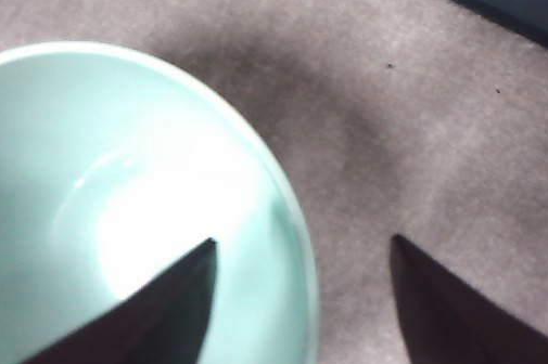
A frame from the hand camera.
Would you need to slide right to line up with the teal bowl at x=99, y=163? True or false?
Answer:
false
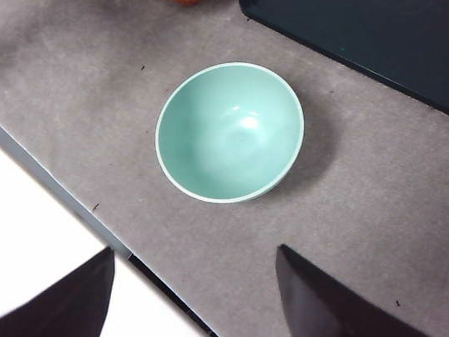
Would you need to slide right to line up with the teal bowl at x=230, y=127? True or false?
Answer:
true
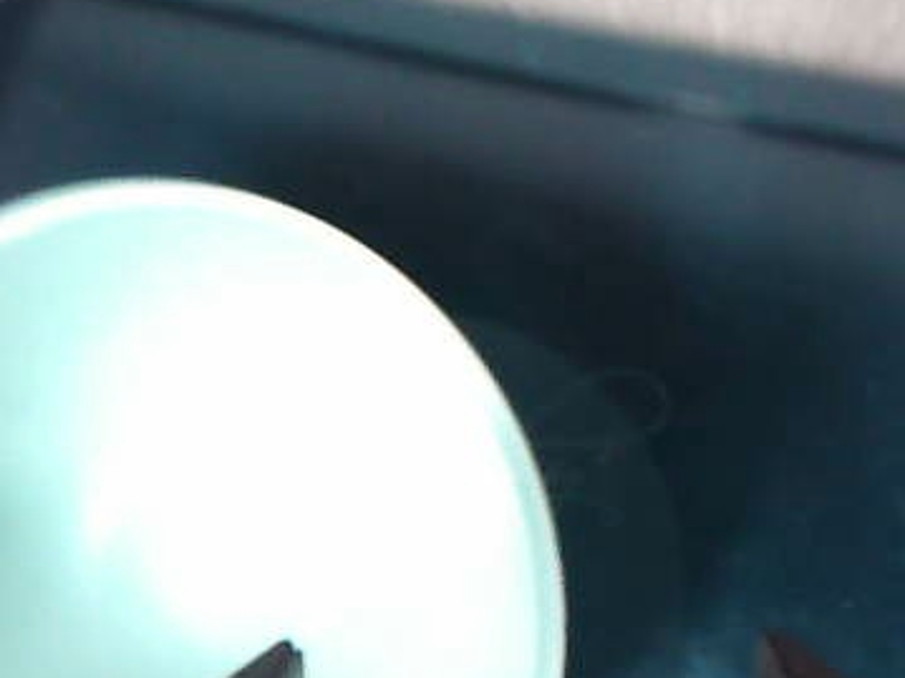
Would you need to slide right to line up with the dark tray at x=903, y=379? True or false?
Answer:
true
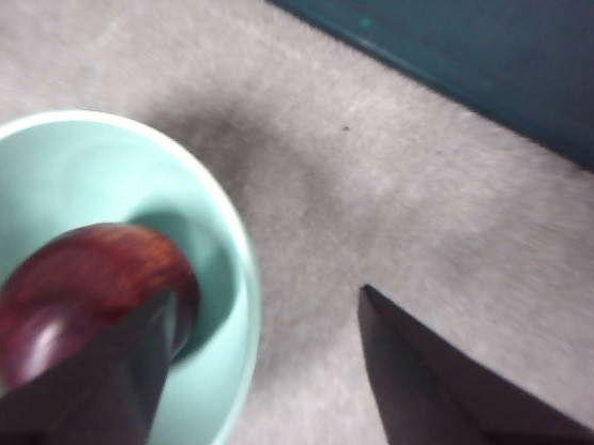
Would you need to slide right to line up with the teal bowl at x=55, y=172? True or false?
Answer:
false
